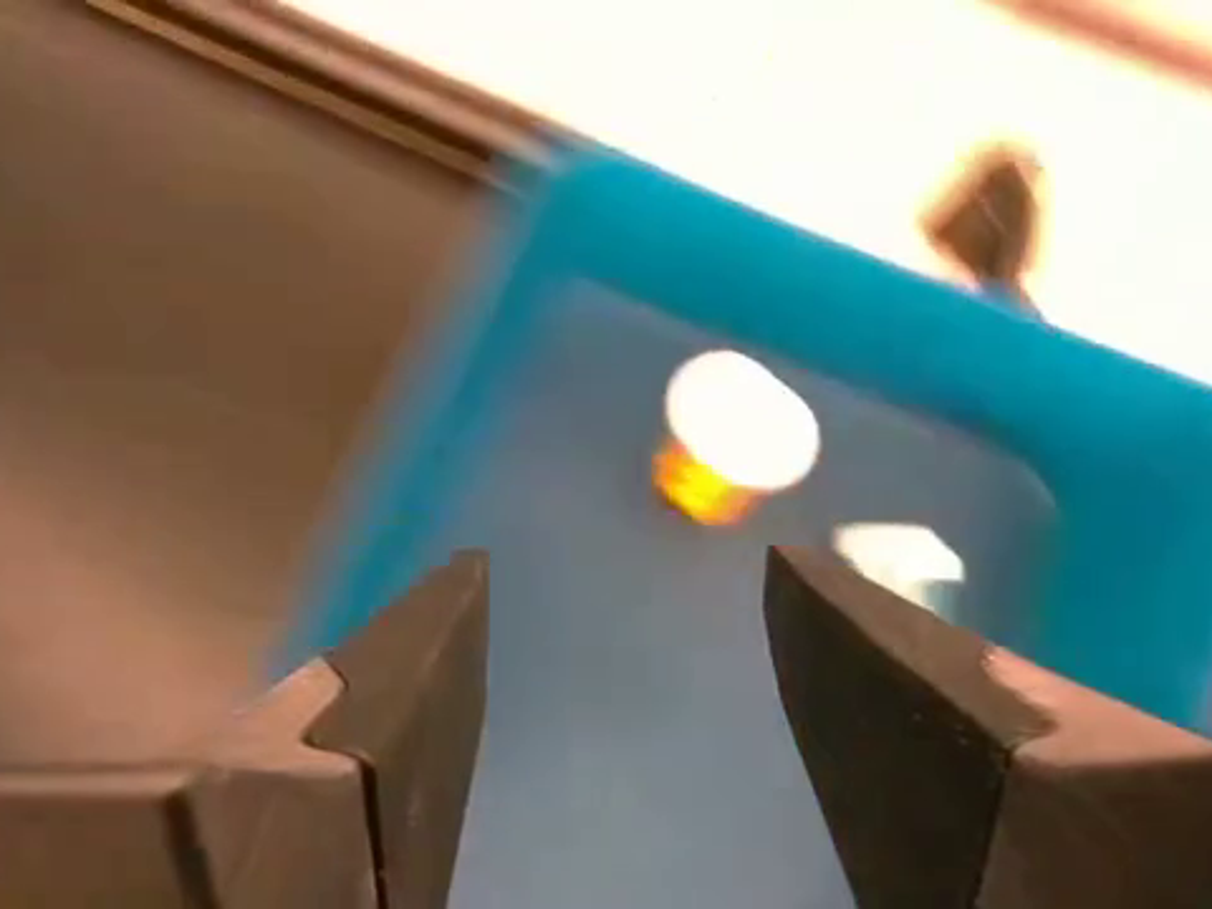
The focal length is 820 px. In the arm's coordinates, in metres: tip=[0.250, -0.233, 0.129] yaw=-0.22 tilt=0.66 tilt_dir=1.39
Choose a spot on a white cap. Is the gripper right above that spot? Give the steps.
White cap: pixel (728, 445)
Going straight down, the gripper lands at: (618, 650)
Gap right in the image ≈ 0.025 m
Gap up in the image ≈ 0.044 m
Image right, in the arm's axes = (cos(yaw), sin(yaw)) = (cos(-0.22), sin(-0.22)) = (0.976, -0.218)
Image up, in the arm's axes = (-sin(yaw), cos(yaw)) = (0.218, 0.976)
Move = gap right * image right + gap up * image up = 0.025 * (0.976, -0.218) + 0.044 * (0.218, 0.976) = (0.034, 0.037) m
Target = tip + move = (0.250, -0.233) + (0.034, 0.037) = (0.284, -0.196) m
Distance to move = sqrt(0.034^2 + 0.037^2) = 0.050 m
Lined up (within 0.02 m)? 0.050 >= 0.02, so no
